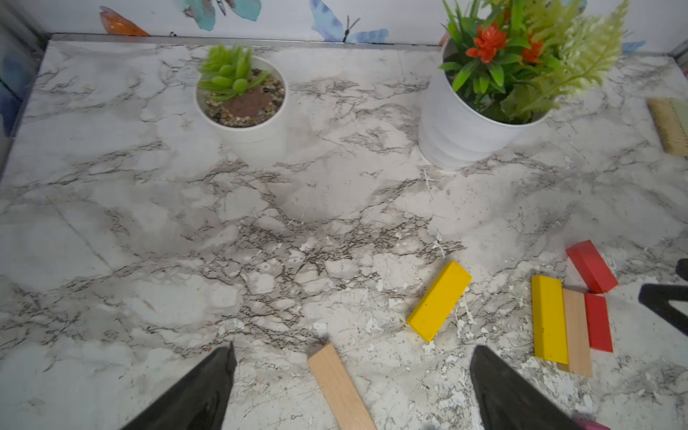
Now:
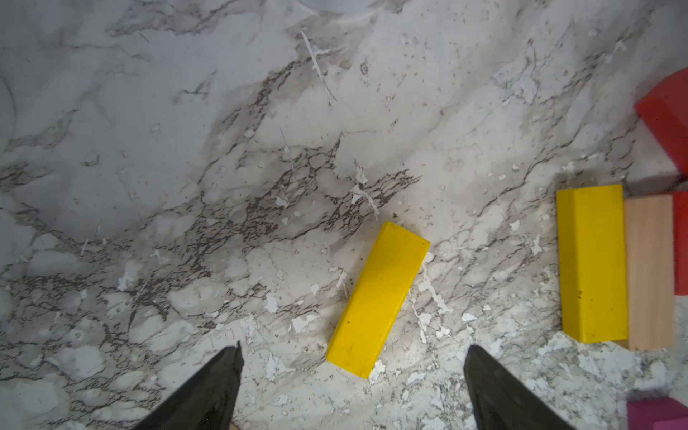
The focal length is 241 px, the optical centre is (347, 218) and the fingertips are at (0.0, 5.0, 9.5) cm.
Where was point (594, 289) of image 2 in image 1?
[550, 329]
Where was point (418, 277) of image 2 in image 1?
[460, 298]
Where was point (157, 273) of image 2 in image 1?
[324, 248]
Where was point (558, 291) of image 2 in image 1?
[532, 331]
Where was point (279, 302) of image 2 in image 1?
[384, 286]
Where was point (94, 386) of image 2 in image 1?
[262, 300]
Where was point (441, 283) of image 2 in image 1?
[471, 306]
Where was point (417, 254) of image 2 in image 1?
[465, 280]
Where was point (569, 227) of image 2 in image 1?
[537, 294]
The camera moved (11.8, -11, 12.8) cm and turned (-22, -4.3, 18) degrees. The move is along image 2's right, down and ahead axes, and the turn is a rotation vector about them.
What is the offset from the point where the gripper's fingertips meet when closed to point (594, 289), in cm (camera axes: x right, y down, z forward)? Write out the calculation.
Match in image 1: (550, 329)
Lens distortion: small
Without the rotation = (550, 329) rotated by (22, 4.3, -18) degrees = (583, 165)
Shift in y = 165 − 289 = -124 px
Pixels from centre = 165 − 218 = -53 px
Depth = (focal length × move down − pixels from centre × move ahead) ÷ shift = (241 × (-11) − (-53) × 12.8) ÷ (-124) = (-2651 − (-678.4)) ÷ (-124) = -1972.6 ÷ (-124) = 15.9 cm
Right of the camera ≈ 16.4 cm
Down from the camera ≈ 4.3 cm
From the fingertips = (right, down, depth) − fingertips = (16.4, 4.3, 15.9) − (0.0, 5.0, 9.5) = (16.4, -0.7, 6.4) cm
Is that point where the fingertips would close? no
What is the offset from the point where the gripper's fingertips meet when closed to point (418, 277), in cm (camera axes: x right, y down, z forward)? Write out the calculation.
Match in image 1: (460, 298)
Lens distortion: small
Without the rotation = (460, 298) rotated by (22, 4.3, -18) degrees = (485, 163)
Shift in y = 163 − 277 = -114 px
Pixels from centre = 163 − 218 = -55 px
Depth = (focal length × move down − pixels from centre × move ahead) ÷ shift = (241 × (-11) − (-55) × 12.8) ÷ (-114) = (-2651 − (-704)) ÷ (-114) = -1947 ÷ (-114) = 17.1 cm
Right of the camera ≈ 5.1 cm
Down from the camera ≈ 3.9 cm
From the fingertips = (right, down, depth) − fingertips = (5.1, 3.9, 17.1) − (0.0, 5.0, 9.5) = (5.1, -1.1, 7.6) cm
Is that point where the fingertips would close? no
